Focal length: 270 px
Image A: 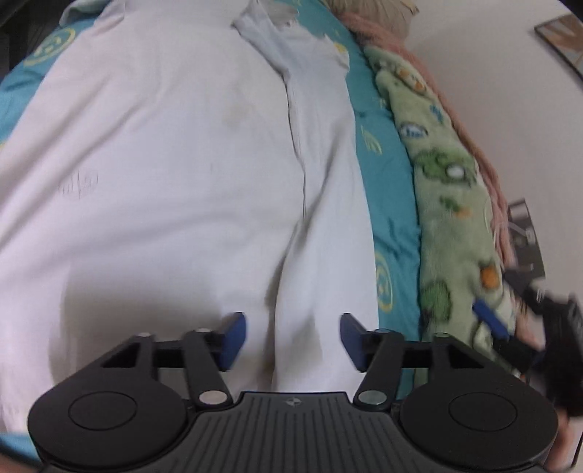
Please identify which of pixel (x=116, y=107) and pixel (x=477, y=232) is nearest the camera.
pixel (x=116, y=107)
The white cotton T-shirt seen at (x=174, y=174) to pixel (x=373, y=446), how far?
about 20.0 centimetres
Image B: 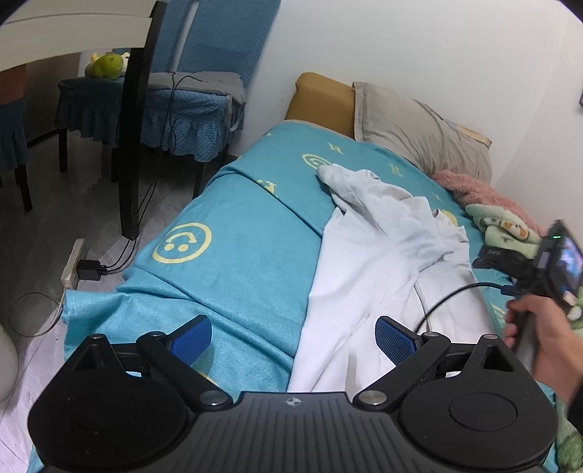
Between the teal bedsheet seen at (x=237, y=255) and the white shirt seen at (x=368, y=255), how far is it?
about 15.8 centimetres
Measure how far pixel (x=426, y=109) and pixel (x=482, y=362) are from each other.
about 110.6 centimetres
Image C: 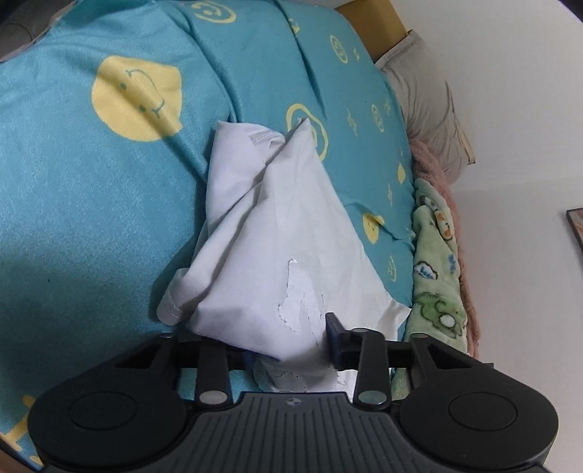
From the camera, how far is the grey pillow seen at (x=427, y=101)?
about 83.3 centimetres
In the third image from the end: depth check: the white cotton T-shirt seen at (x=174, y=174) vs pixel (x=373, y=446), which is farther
the white cotton T-shirt seen at (x=174, y=174)
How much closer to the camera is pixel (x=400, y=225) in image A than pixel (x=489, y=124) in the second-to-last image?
48.5 centimetres
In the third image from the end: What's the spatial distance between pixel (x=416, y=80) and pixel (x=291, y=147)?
about 63.7 centimetres
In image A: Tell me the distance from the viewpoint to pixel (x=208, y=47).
about 23.9 centimetres
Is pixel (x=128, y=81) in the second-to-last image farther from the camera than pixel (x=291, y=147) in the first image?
yep
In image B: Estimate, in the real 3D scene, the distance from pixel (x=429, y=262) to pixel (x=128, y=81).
about 72.1 centimetres
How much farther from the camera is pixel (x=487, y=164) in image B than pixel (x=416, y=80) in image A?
32.0 centimetres
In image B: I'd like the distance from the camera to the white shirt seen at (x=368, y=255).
about 33.0 centimetres
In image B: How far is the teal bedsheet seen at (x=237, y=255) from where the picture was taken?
about 28.7 centimetres
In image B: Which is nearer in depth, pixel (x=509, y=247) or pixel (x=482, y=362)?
pixel (x=482, y=362)
